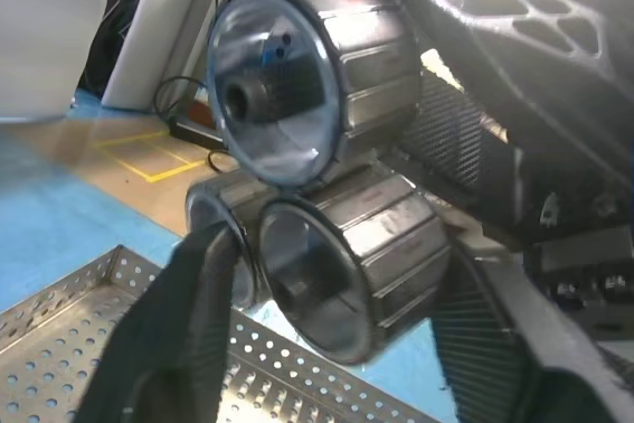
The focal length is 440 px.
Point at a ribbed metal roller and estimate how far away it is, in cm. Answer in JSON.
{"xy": [349, 264], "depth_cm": 7.4}
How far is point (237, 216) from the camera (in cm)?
9.5
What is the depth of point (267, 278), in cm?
9.5
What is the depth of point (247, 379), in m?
0.37
